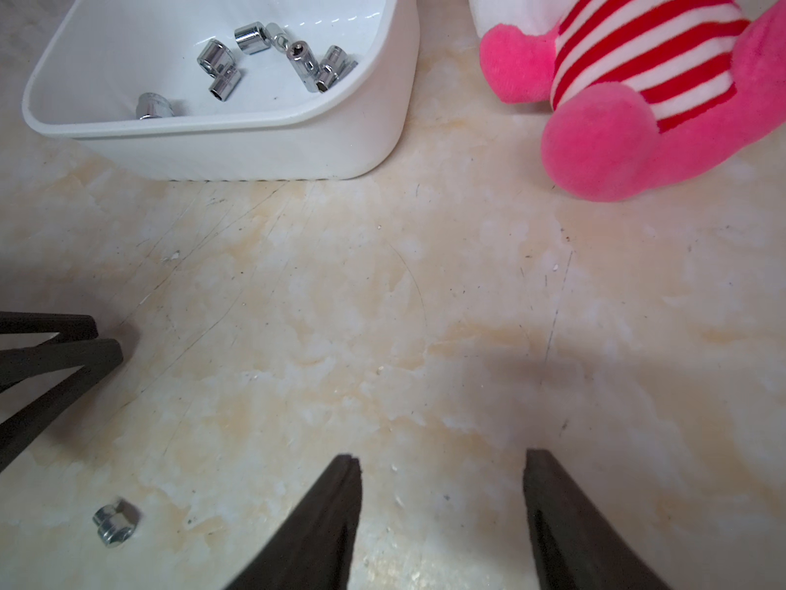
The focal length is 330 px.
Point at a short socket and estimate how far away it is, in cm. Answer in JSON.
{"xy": [220, 89], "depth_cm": 26.3}
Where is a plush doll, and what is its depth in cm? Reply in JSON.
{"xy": [668, 82], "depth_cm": 13.3}
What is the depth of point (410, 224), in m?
0.20
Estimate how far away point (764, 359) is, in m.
0.15
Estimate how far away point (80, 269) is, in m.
0.25
